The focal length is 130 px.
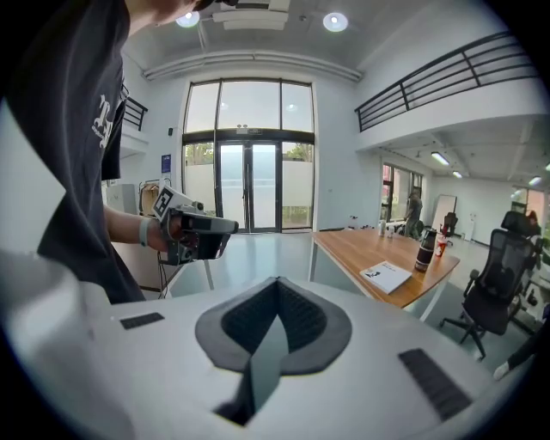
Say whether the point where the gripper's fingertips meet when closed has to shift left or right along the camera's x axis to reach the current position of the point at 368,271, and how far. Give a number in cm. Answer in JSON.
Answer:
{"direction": "right", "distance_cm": 50.7}

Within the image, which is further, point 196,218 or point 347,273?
point 347,273

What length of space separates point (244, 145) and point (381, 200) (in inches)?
193.96

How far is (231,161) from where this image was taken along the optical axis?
3125 mm

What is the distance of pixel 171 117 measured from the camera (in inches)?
91.98

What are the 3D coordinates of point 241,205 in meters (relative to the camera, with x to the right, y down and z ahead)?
(-0.960, -0.241, 3.377)

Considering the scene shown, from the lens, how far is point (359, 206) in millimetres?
3497

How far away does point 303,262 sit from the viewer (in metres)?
2.311

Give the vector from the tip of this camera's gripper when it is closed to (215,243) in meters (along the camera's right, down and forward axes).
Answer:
(-0.121, 0.007, 0.144)

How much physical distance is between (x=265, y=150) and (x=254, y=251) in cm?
252.4

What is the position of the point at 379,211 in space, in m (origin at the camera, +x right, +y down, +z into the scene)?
(3.396, -0.099, 3.649)

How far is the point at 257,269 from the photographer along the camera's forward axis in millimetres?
2104

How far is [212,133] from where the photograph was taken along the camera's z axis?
2.864 meters

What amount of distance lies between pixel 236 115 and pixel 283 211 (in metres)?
2.931

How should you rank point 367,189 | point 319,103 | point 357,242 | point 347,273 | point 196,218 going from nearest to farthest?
point 196,218 → point 347,273 → point 357,242 → point 319,103 → point 367,189

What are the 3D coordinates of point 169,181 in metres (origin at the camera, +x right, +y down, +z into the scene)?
(-2.697, -0.832, 2.658)

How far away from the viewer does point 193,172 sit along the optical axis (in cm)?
306.0

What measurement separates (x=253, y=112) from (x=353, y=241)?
375.6cm

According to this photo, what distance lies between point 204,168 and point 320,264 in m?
3.567

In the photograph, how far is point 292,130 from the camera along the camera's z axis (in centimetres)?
313.0

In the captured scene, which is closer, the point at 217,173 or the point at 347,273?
the point at 347,273

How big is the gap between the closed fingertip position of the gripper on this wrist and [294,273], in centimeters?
211.8

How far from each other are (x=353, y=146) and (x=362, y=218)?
2166 mm

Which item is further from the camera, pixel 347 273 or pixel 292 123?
pixel 292 123

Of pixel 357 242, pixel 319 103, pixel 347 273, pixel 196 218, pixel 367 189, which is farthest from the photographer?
pixel 367 189

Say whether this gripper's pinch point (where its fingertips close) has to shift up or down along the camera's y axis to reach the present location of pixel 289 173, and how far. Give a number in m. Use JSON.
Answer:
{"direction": "up", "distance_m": 1.181}

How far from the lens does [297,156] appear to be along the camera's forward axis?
131.75 inches
